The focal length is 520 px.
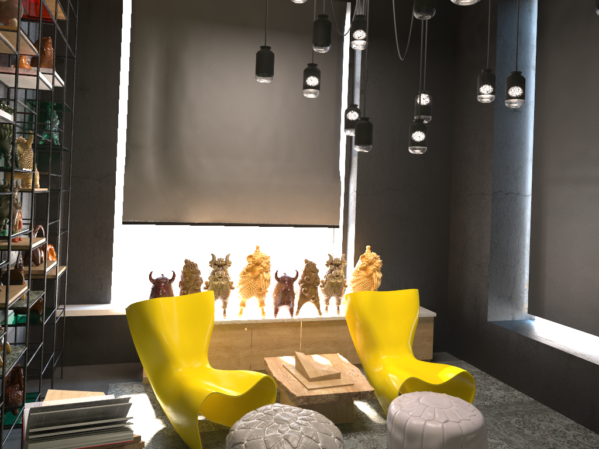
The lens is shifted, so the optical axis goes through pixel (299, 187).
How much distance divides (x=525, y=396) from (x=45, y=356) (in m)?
4.08

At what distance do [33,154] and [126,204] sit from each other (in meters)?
1.75

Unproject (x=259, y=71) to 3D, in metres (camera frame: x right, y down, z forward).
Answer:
(-0.26, -0.76, 3.39)

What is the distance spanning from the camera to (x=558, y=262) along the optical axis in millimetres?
4668

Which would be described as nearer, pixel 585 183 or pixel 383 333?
pixel 383 333

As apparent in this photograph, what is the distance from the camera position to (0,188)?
266 cm

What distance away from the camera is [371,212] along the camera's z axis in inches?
210

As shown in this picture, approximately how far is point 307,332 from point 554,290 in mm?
2274

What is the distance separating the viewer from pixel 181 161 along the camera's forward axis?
498 centimetres

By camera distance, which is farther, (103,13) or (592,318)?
(103,13)

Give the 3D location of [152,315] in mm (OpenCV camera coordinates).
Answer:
(-1002, 882, 3537)

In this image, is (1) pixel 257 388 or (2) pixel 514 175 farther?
(2) pixel 514 175

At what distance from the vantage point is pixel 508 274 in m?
5.00

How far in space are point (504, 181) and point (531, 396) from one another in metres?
1.92

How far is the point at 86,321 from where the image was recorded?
475 cm

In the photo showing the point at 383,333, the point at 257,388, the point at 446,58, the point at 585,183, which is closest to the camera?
the point at 257,388

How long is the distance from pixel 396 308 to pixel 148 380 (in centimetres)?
217

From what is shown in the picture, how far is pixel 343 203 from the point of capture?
5.47 metres

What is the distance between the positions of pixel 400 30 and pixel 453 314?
3045 millimetres

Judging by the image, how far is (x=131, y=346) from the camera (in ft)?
16.0

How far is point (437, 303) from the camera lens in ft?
18.2

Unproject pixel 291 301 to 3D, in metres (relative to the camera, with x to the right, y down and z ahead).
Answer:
(-0.07, 1.03, 4.63)

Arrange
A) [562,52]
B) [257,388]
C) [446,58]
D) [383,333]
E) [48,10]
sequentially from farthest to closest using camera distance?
[446,58] > [562,52] > [383,333] > [257,388] > [48,10]
